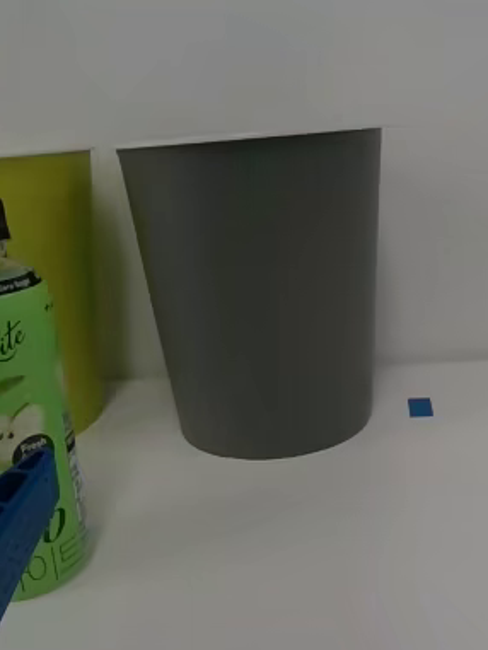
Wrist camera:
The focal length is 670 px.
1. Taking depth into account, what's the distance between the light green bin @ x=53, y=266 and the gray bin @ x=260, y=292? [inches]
6.7 inches
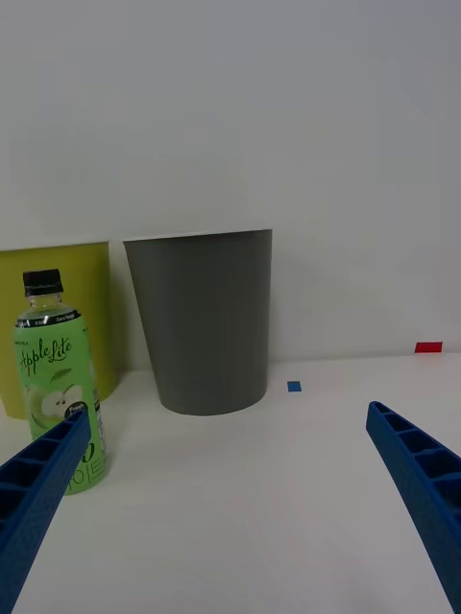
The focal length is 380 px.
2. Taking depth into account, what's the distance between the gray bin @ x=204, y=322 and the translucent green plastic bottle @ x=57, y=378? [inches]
7.0 inches
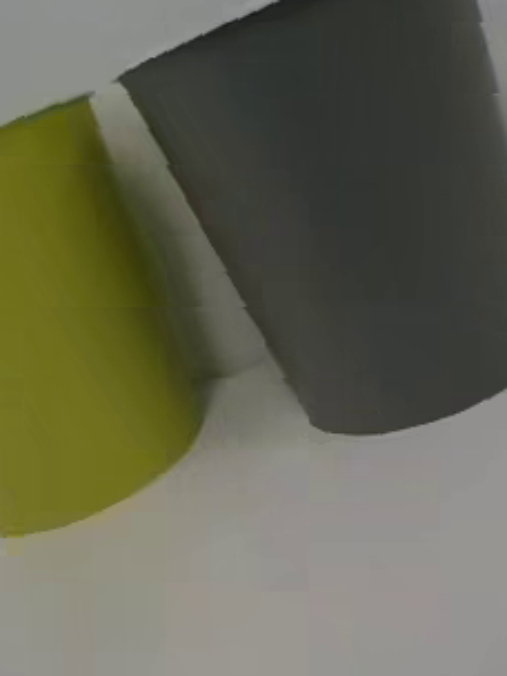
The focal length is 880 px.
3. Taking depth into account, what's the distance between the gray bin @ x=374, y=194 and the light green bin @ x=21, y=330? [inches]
8.3 inches
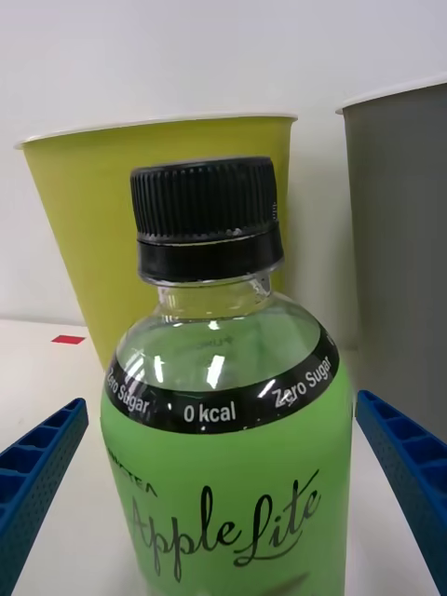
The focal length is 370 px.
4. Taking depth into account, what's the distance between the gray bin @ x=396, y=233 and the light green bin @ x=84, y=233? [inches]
7.1 inches
